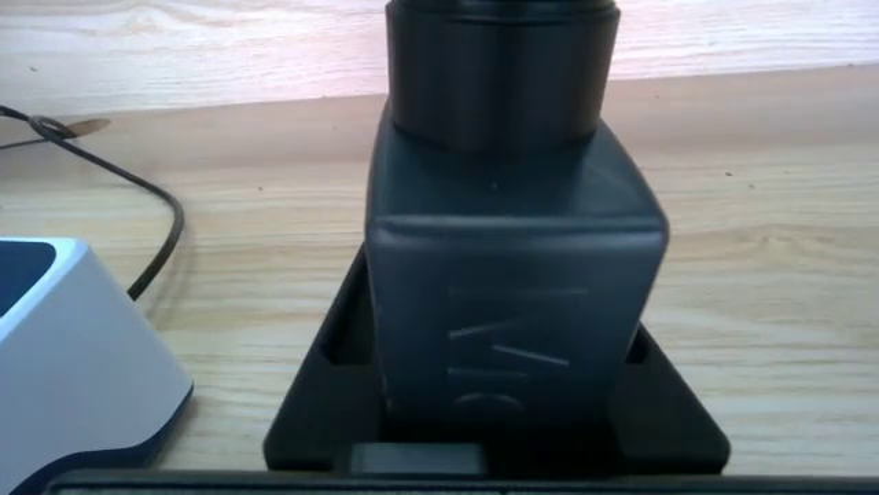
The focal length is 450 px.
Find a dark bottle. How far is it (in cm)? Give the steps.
Pixel: (517, 226)
Endpoints: (367, 217), (664, 217)
Span in the image = 664 - 367 = 297 px
Physical span ≈ 3.6 cm
Depth = focal length · physical span / span in the image = 450 · 3.6 / 297 = 5.5 cm
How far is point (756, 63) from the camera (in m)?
0.368
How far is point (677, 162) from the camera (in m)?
0.264
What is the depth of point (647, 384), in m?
0.076
